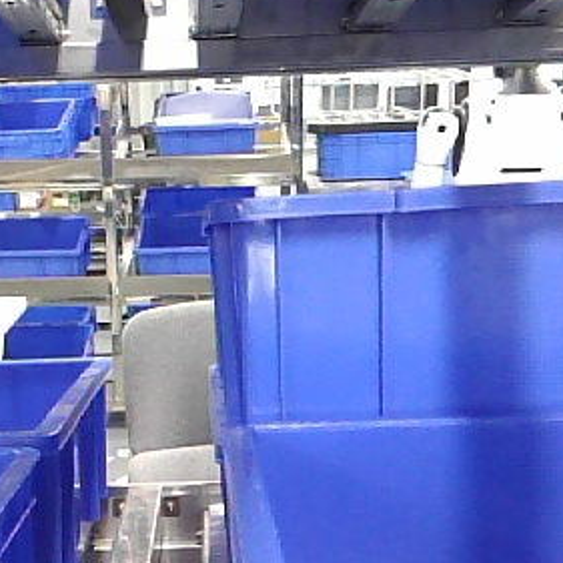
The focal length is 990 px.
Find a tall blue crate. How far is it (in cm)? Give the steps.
Location: (553, 295)
Edges: (490, 186), (500, 412)
Span in the image = √((500 − 490)² + (412 − 186)²) = 226 px
Real span ≈ 14.1 cm
Depth = focal length × real span ÷ span in the image = 990 × 14.1 ÷ 226 = 61.8 cm
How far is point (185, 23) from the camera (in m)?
0.95
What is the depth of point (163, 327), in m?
1.55
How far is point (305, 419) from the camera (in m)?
0.64
